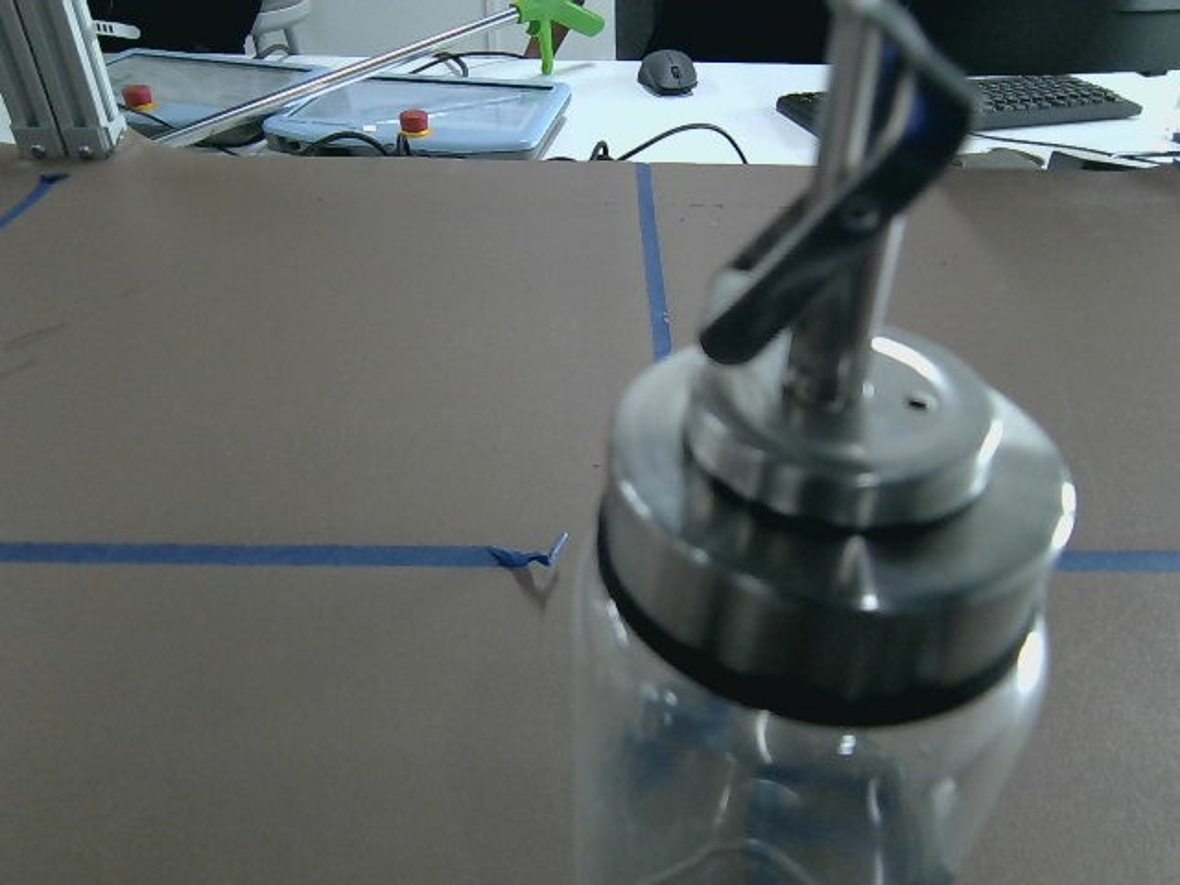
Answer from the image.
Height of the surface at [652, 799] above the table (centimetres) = 8.5
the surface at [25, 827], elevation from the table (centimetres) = 0.0
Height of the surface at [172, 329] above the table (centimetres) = 0.0
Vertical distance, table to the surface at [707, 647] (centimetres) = 13.7
